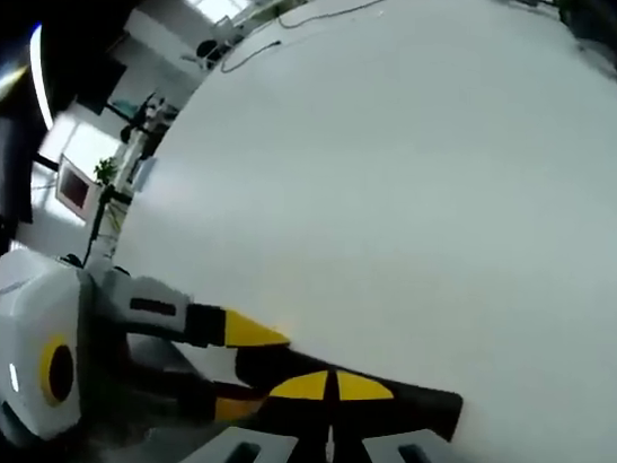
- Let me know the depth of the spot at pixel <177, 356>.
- 217 mm
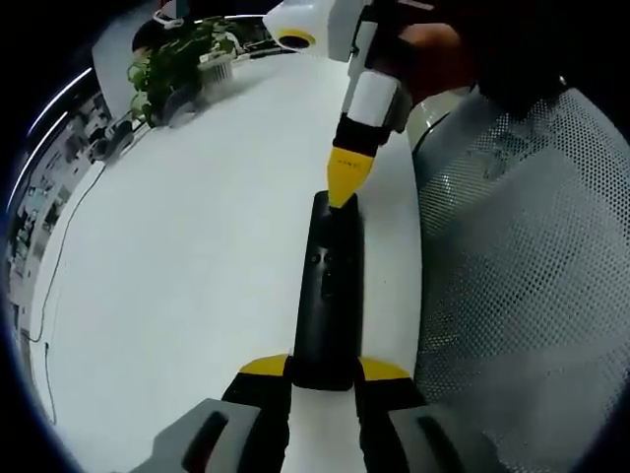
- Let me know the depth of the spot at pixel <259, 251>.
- 160 mm
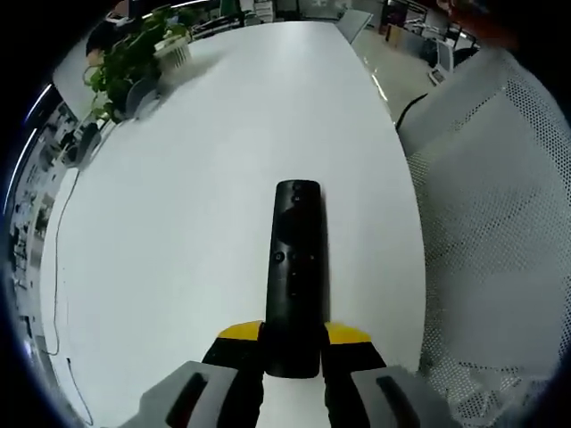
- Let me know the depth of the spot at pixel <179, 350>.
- 121 mm
